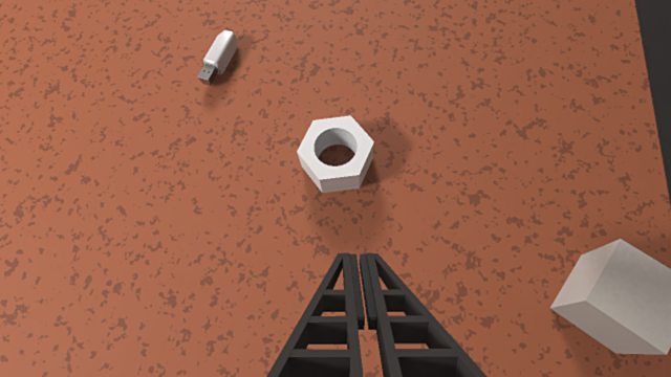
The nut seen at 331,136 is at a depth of two hundred forty millimetres.
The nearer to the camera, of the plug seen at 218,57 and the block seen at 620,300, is the block.
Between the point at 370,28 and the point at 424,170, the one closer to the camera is the point at 424,170.
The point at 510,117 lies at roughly two hundred forty-nine millimetres from the camera.
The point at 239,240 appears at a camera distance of two hundred thirty millimetres.
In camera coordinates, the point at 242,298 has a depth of two hundred seventeen millimetres.
